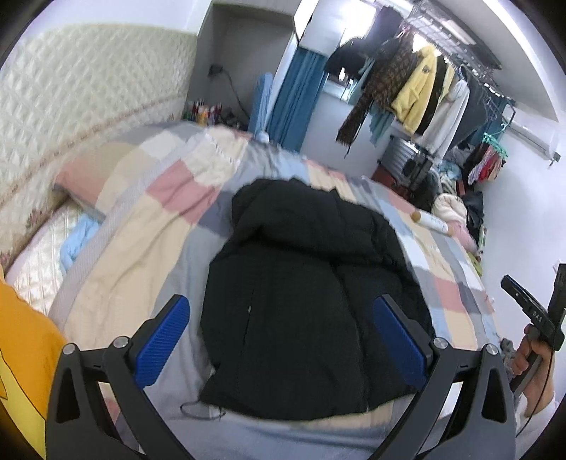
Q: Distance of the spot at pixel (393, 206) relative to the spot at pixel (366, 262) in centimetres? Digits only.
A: 62.9
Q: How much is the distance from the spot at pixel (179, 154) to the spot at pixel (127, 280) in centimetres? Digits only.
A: 41.9
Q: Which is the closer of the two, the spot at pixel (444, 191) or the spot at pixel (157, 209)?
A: spot at pixel (157, 209)
